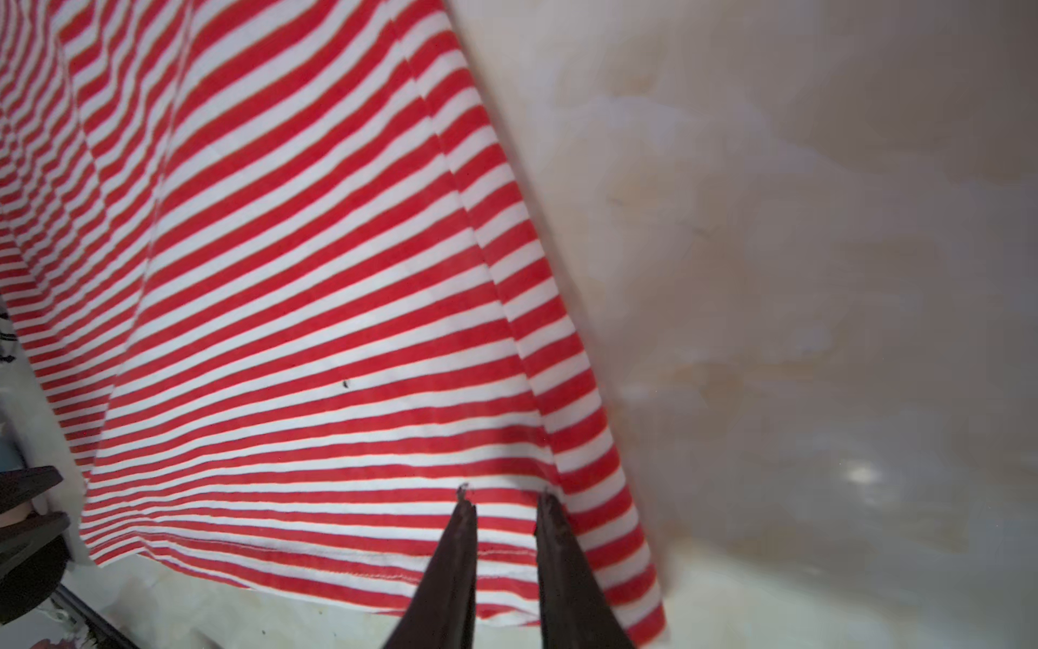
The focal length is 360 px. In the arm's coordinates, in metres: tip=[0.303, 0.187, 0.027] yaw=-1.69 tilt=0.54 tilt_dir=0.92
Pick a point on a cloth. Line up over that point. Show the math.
Cloth: pixel (309, 282)
Spot straight below the gripper: (518, 494)
Error right in the image ≈ -0.070 m
Error up in the image ≈ 0.053 m
Image right, in the arm's axes = (cos(yaw), sin(yaw)) = (cos(-1.69), sin(-1.69)) = (-0.119, -0.993)
Image up, in the arm's axes = (-sin(yaw), cos(yaw)) = (0.993, -0.119)
Move = error right × image right + error up × image up = -0.070 × (-0.119, -0.993) + 0.053 × (0.993, -0.119) = (0.061, 0.063) m
Goal = tip + move = (0.303, 0.187) + (0.061, 0.063) = (0.364, 0.250) m
Length of the move = √(0.061² + 0.063²) = 0.088 m
Lined up to begin with (within 0.02 m)? 0.088 ≥ 0.02, so no
